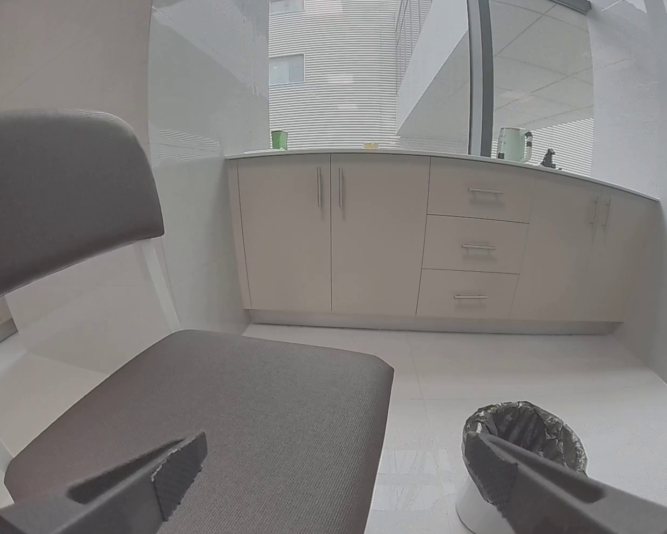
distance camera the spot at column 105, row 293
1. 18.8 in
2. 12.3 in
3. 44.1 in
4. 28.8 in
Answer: 4. 28.8 in
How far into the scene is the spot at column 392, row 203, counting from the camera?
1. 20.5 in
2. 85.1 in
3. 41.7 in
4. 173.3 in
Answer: 3. 41.7 in
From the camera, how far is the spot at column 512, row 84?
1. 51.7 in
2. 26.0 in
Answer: 1. 51.7 in
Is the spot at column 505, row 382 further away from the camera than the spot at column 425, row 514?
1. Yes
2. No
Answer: 1. Yes
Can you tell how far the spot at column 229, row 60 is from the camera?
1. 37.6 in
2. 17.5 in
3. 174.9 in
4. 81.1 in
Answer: 1. 37.6 in
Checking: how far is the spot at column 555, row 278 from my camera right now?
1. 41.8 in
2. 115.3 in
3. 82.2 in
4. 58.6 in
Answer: 1. 41.8 in
